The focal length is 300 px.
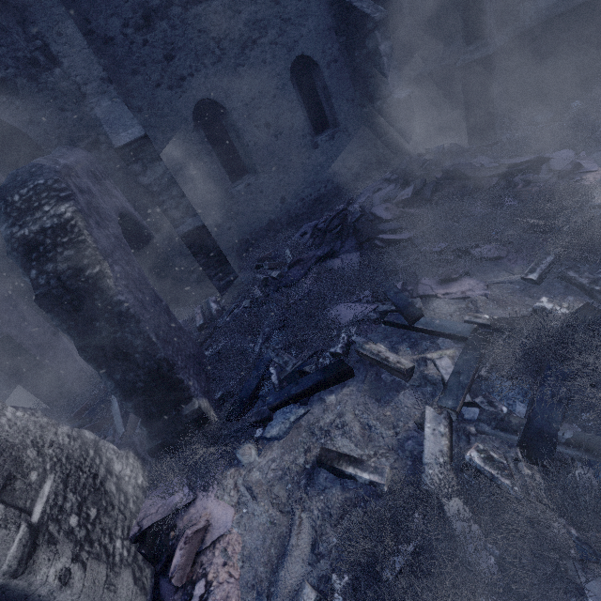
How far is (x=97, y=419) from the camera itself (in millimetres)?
5523

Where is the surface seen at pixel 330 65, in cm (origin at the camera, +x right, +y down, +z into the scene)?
(81, -646, 825)

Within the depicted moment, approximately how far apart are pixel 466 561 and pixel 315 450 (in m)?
1.70

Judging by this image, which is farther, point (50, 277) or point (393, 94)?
point (393, 94)

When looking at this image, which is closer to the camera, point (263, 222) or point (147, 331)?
point (147, 331)

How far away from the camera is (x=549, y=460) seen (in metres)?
2.33

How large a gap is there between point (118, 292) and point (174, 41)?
6467 millimetres

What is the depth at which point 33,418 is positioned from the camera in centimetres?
291

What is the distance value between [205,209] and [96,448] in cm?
628

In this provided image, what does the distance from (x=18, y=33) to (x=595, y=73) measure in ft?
40.0

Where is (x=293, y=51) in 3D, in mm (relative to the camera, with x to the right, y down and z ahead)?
(-182, -6443, 7766)

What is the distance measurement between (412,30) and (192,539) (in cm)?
1279

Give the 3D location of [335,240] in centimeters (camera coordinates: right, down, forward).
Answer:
(79, -133, 670)

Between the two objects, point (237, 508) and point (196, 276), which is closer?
point (237, 508)

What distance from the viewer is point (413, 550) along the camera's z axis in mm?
2297

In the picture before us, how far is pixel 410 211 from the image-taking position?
648 centimetres

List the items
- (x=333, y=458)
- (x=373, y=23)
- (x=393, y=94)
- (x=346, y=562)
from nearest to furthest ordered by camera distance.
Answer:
(x=346, y=562) → (x=333, y=458) → (x=373, y=23) → (x=393, y=94)

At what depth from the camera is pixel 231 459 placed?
3.73 meters

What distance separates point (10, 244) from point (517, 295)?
637 cm

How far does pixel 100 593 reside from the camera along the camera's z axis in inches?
99.7

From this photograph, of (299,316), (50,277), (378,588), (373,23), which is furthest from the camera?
(373,23)

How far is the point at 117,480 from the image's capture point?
3420 mm

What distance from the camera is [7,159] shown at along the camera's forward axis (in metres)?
6.20
